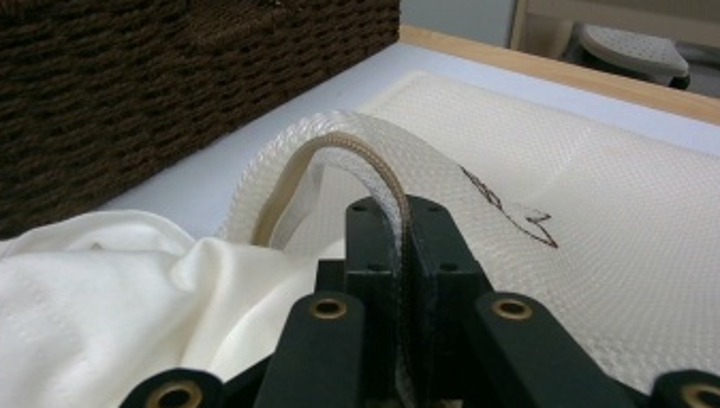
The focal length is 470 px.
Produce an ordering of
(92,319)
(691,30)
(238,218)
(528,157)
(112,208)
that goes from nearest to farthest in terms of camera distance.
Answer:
(92,319)
(238,218)
(112,208)
(528,157)
(691,30)

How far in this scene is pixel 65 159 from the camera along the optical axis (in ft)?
0.805

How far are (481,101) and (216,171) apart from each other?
0.627 feet

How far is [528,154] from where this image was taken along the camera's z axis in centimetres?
29.5

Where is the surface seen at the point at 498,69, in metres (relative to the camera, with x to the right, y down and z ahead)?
(0.120, -0.116, 0.401)

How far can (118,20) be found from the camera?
0.240 meters

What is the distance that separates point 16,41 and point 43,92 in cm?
2.6

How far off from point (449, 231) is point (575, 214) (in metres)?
0.189

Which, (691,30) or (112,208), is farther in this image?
(691,30)

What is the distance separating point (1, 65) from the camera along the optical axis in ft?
0.685

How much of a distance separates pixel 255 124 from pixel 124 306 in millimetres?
232

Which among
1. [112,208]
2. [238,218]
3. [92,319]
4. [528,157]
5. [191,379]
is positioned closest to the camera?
[191,379]

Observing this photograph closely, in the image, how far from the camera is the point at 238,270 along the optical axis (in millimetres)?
128

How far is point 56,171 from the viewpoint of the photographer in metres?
0.245

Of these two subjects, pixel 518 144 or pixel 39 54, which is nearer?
pixel 39 54

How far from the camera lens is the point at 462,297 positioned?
0.253 ft

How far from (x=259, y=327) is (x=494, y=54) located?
0.408 m

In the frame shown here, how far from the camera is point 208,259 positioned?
0.135 metres

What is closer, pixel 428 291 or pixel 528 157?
pixel 428 291

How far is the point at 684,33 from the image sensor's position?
1140mm

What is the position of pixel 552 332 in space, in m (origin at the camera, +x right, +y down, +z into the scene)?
(0.027, 0.018, 0.066)

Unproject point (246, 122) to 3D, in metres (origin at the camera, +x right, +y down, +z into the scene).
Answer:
(-0.083, -0.059, 0.338)

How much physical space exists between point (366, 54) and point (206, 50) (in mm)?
169
